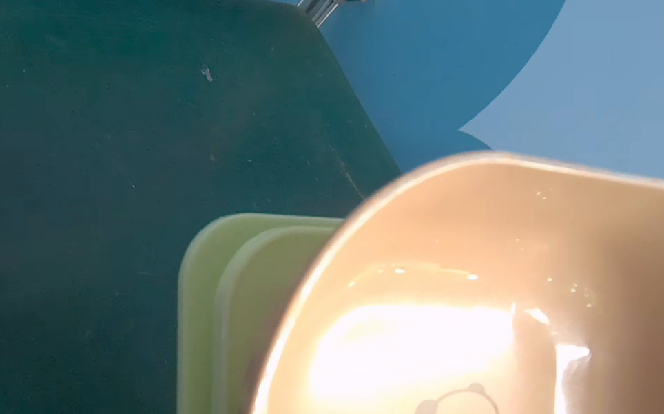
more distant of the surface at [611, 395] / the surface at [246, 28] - The surface at [246, 28]
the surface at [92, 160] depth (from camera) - 29.0 cm
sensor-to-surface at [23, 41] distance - 29.3 cm
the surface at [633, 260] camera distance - 15.2 cm
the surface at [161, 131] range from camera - 35.0 cm
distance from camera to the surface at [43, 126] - 27.4 cm
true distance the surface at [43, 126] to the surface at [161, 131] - 9.2 cm
